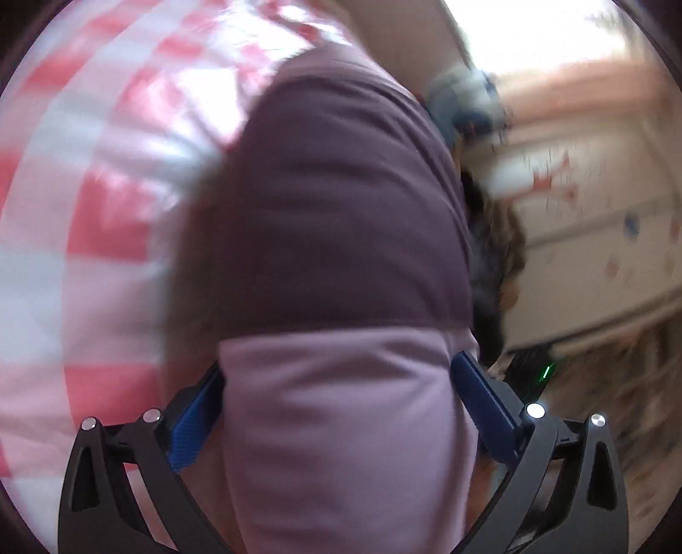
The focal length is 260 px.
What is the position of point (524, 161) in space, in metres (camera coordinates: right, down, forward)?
(1.193, -0.802, 1.252)

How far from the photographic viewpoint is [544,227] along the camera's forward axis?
3.898 ft

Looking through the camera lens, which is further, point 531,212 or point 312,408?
point 531,212

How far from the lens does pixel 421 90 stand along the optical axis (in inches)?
36.91

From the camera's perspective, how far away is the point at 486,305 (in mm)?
417

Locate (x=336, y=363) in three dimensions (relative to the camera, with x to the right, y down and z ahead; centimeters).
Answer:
(-0.2, 2.5, 7.9)

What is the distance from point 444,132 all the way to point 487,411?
4.295ft

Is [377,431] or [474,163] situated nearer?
[377,431]

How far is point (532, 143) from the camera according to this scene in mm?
1198

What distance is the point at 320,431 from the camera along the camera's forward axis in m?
0.070

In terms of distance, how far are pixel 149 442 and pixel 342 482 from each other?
59mm

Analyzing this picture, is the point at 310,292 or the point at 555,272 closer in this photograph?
the point at 310,292

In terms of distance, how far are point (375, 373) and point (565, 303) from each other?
160.8 cm

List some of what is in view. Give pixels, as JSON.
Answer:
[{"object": "jacket", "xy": [341, 239]}]

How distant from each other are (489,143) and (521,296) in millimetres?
937

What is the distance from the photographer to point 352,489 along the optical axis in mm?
62

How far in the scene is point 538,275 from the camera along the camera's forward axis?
1.202m

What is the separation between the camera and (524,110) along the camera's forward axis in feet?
2.804
